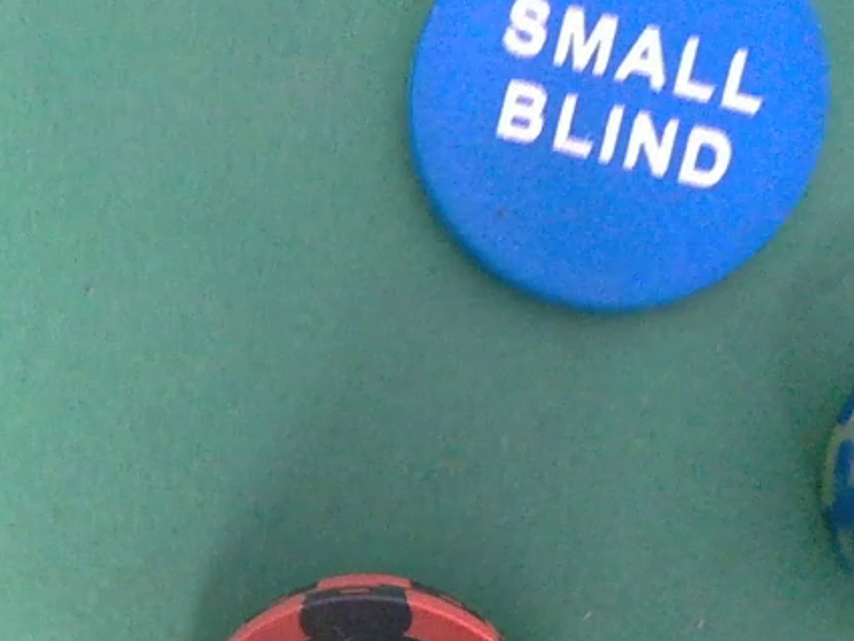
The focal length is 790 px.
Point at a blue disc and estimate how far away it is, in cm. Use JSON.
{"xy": [621, 89], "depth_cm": 9.1}
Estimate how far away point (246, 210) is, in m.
0.10
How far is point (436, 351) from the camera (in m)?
0.10
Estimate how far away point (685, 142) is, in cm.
9.1
